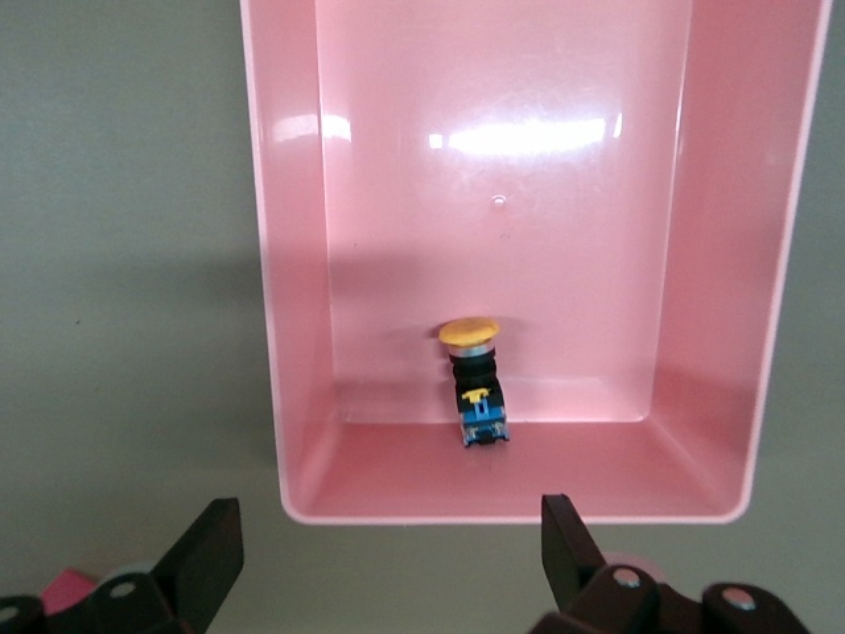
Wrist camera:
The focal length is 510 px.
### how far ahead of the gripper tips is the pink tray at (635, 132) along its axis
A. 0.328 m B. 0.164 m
B.

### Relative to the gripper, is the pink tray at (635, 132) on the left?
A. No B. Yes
A.

